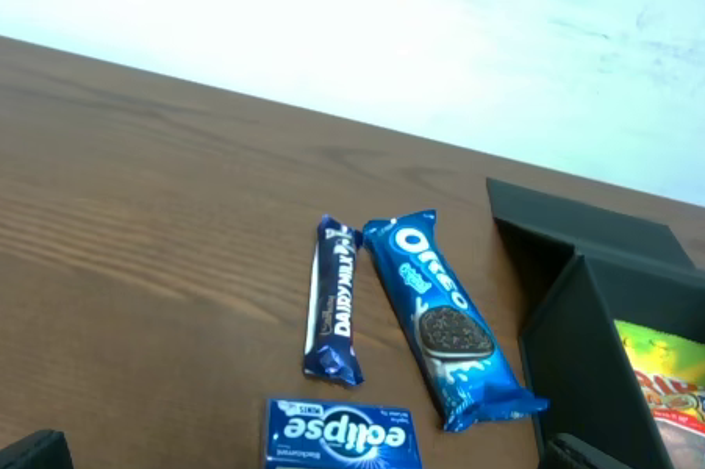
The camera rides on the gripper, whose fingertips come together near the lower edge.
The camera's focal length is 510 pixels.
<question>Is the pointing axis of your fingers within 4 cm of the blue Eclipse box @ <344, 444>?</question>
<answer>No.</answer>
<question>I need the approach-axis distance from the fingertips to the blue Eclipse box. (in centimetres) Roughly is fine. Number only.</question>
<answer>11</answer>
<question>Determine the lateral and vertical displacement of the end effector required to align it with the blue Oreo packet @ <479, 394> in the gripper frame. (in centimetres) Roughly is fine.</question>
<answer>right 10 and down 10</answer>
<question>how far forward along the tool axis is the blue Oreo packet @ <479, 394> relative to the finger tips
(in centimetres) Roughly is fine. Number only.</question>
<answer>15</answer>
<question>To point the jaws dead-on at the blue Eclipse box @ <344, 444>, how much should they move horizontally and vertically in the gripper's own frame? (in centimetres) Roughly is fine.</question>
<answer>right 2 and down 11</answer>
